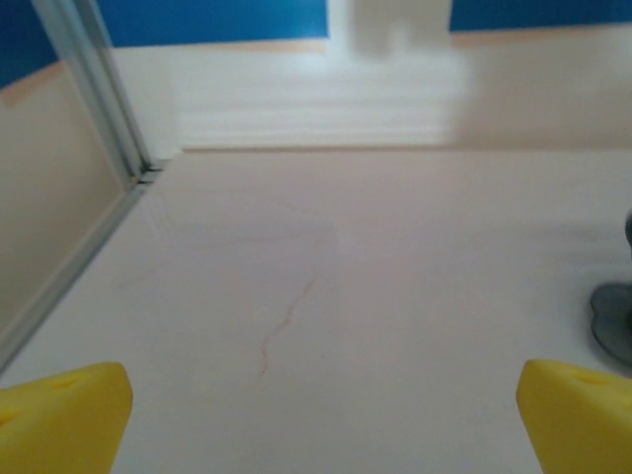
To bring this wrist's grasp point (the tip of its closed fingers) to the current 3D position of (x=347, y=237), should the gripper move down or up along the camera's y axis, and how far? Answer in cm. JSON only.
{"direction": "up", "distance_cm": 3.4}

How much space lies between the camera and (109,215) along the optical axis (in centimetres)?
46.2

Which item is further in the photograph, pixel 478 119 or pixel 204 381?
pixel 478 119

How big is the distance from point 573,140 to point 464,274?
27.9 cm

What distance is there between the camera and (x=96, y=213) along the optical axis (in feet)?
1.53

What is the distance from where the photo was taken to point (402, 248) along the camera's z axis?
34.0cm

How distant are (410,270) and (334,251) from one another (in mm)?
68

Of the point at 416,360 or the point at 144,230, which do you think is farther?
the point at 144,230

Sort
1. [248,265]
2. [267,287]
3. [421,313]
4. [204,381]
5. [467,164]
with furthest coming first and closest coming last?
[467,164] > [248,265] > [267,287] > [421,313] > [204,381]

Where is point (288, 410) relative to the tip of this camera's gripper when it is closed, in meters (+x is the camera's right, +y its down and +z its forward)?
(-0.018, 0.071, 0.142)

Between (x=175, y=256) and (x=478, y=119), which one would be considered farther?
(x=478, y=119)

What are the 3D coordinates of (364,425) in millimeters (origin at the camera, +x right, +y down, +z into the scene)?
(28, 110, 225)

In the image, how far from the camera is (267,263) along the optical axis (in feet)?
1.11

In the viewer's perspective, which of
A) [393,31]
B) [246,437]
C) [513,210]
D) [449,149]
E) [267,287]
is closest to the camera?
[246,437]

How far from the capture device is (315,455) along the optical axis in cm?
21.5

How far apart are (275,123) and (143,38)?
0.17 meters

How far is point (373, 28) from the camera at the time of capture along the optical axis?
40.5cm

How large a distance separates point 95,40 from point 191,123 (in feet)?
0.43

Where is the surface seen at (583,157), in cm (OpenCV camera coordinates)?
(30.0, -8.9, 43.3)

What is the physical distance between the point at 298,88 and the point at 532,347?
35.7 cm

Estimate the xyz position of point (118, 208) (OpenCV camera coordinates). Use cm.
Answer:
(-23.9, -3.3, 46.5)

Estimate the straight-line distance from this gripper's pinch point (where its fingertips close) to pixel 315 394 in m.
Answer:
0.16

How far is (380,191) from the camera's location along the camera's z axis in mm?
410

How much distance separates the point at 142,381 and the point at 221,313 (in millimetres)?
70

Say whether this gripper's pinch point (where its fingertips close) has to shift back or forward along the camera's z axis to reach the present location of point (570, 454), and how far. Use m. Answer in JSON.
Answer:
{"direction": "back", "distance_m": 0.018}

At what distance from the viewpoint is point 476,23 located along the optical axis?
0.39 metres

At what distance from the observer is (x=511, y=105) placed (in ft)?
1.45
